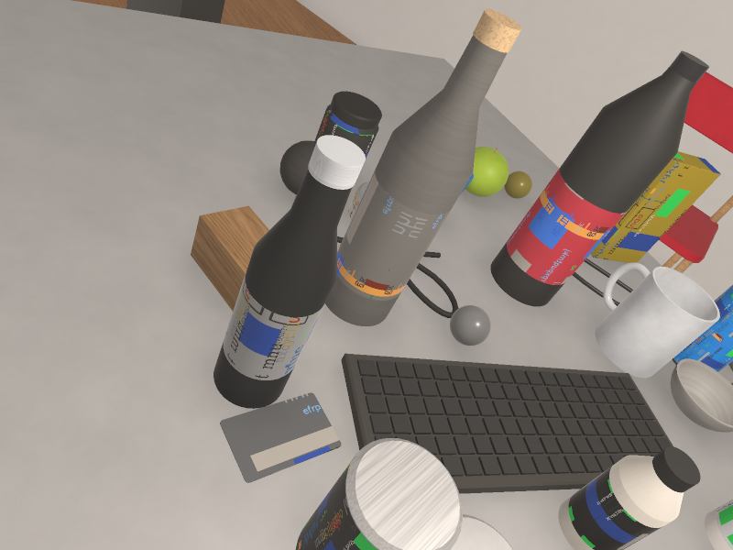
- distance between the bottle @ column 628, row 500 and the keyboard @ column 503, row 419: 13 cm.
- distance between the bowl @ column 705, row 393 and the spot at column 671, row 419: 8 cm.
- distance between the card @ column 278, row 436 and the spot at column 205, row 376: 8 cm.
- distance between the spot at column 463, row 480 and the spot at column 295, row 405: 15 cm.
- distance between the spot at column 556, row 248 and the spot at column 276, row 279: 39 cm.
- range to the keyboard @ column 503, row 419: 52 cm.
